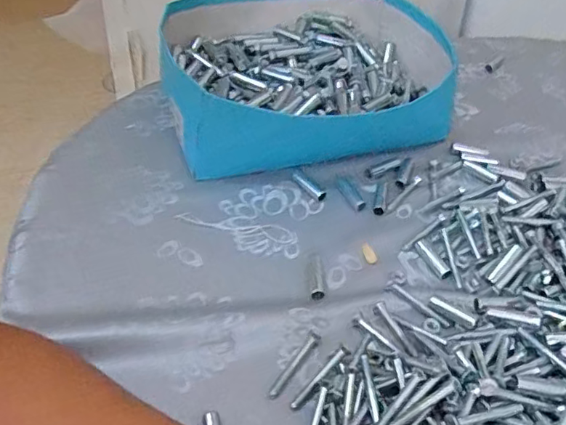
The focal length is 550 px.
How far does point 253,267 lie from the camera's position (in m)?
0.46

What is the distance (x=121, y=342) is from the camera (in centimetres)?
39.3

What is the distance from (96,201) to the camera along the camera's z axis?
1.650 feet

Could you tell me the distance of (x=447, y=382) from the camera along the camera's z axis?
358mm

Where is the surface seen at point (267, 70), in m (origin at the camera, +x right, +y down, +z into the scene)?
(-0.017, -0.153, 0.587)

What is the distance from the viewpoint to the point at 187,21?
24.48 inches

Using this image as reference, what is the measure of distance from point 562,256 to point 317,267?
0.21m

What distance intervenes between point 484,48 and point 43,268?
62.5 cm

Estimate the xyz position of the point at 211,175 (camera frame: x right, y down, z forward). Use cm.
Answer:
(-6.8, -3.6, 52.9)

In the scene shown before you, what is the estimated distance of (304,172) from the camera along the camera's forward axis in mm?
540

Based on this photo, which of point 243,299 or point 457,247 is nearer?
point 243,299

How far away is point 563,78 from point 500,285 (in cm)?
39.5

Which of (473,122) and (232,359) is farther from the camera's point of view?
(473,122)

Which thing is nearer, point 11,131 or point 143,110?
point 143,110

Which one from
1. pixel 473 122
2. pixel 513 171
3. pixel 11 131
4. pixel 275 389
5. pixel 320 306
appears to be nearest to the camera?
pixel 275 389

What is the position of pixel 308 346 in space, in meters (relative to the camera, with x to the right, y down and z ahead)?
(0.019, 0.097, 0.404)

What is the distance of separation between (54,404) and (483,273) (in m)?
0.33

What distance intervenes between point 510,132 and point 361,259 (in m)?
0.27

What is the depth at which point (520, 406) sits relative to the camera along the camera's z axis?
13.92 inches

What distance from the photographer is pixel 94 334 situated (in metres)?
0.40

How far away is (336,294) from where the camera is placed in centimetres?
43.7

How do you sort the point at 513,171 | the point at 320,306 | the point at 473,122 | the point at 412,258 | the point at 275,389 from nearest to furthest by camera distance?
the point at 275,389, the point at 320,306, the point at 412,258, the point at 513,171, the point at 473,122

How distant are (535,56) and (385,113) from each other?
0.37 metres
